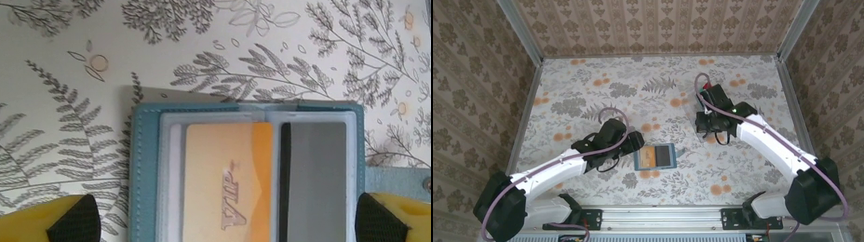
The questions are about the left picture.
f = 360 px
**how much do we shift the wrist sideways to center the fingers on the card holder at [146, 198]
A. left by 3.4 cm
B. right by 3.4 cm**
A.

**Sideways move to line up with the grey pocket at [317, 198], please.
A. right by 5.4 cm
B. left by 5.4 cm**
A.

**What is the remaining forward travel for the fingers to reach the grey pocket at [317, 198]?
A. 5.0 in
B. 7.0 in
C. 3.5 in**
C.

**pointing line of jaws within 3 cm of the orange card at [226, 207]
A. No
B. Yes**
A.

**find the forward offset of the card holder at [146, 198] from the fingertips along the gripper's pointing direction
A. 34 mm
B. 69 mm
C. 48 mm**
C.

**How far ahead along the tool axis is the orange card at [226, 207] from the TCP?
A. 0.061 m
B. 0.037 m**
A.

